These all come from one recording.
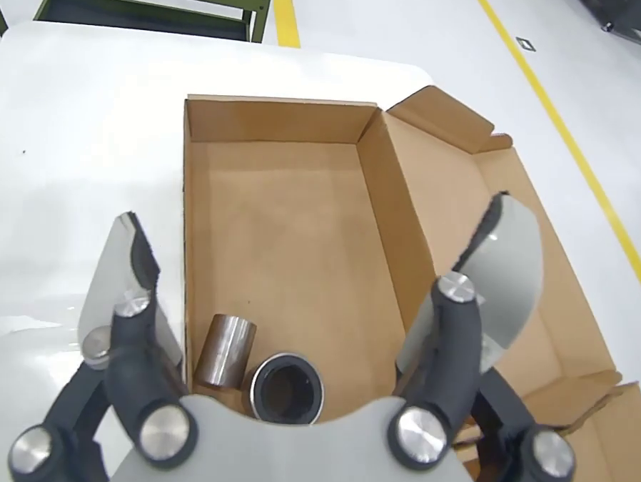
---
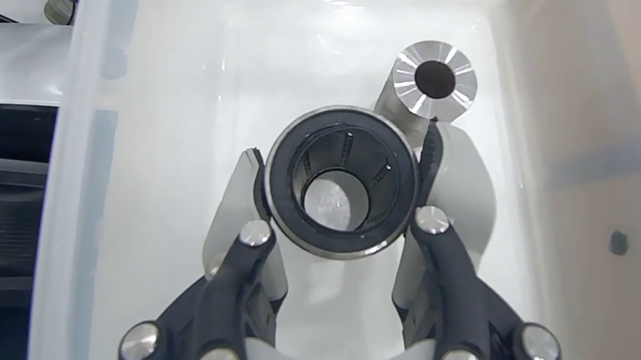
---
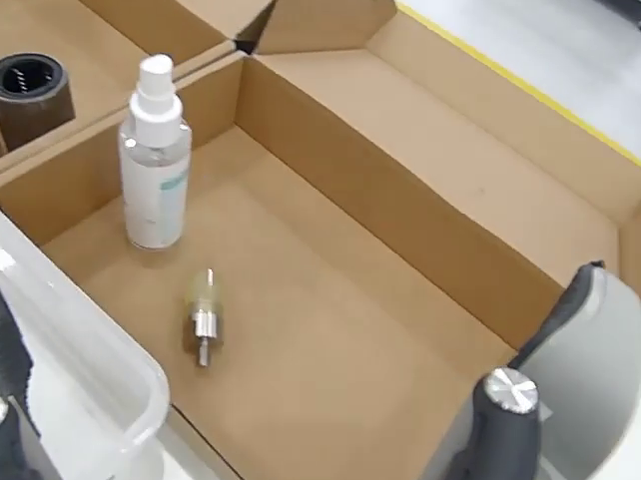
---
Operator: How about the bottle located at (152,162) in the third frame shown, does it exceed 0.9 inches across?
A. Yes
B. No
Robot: A
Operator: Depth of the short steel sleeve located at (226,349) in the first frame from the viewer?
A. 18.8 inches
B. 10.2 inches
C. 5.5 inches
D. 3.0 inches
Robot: B
